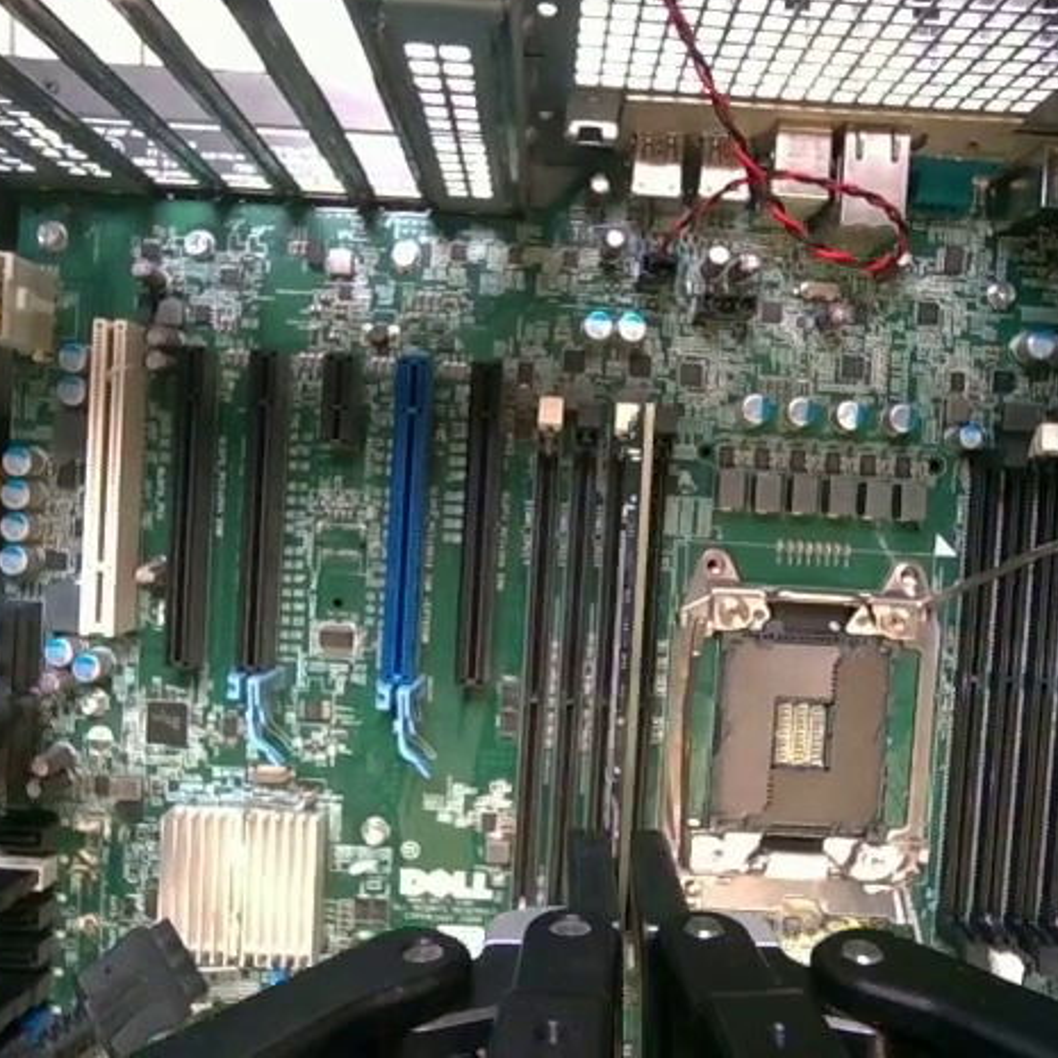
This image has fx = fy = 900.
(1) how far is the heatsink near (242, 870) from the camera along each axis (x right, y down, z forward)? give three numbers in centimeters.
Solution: (-8.6, 9.8, 25.2)
